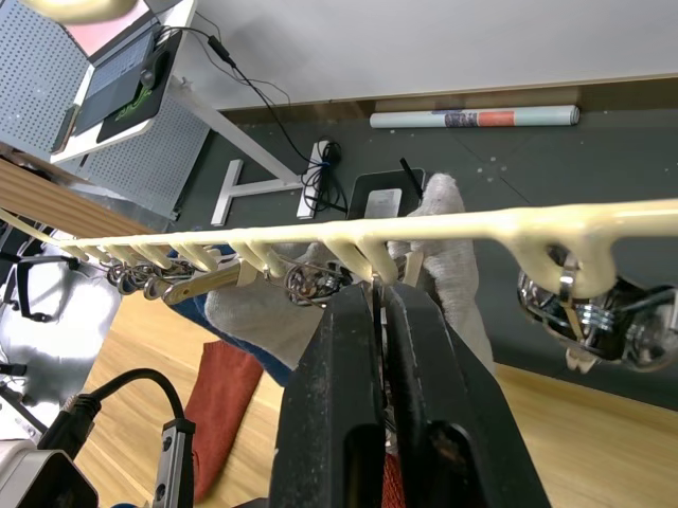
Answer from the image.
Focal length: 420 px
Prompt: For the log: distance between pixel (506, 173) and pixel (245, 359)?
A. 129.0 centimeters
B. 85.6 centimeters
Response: B. 85.6 centimeters

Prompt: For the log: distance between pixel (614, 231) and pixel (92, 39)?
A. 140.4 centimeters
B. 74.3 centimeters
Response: A. 140.4 centimeters

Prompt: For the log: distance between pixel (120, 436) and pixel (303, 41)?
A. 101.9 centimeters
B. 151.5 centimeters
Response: A. 101.9 centimeters

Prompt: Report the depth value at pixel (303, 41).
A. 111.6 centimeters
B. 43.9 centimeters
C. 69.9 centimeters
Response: A. 111.6 centimeters

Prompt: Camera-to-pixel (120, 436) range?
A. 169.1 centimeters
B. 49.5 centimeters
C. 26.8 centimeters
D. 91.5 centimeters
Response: B. 49.5 centimeters

